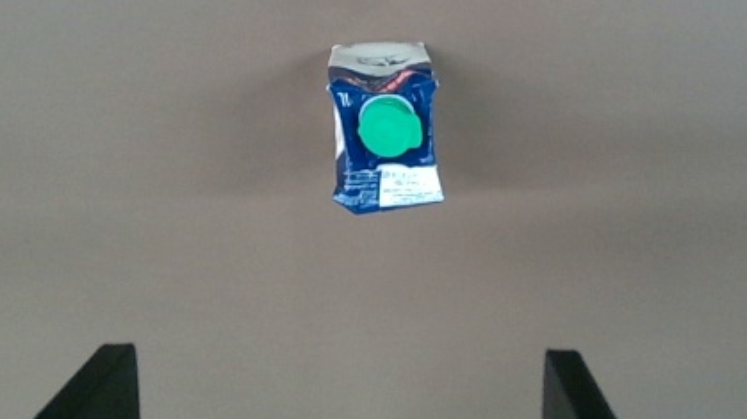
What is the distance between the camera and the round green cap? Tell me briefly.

Somewhere near 14.9 inches.

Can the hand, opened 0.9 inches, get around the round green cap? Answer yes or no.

No

